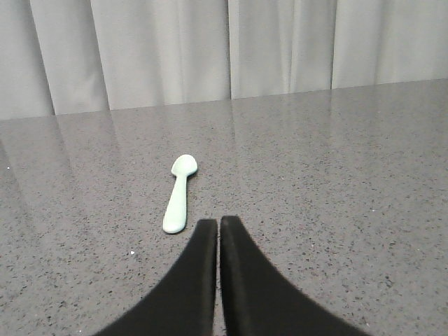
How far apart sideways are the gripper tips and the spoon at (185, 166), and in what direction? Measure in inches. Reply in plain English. Lining my fingers up with the spoon at (185, 166) takes a sideways move of 1.3in to the left.
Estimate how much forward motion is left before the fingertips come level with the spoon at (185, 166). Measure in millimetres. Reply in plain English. Along where the gripper points, the separation between its tips and the spoon at (185, 166) is 300mm.
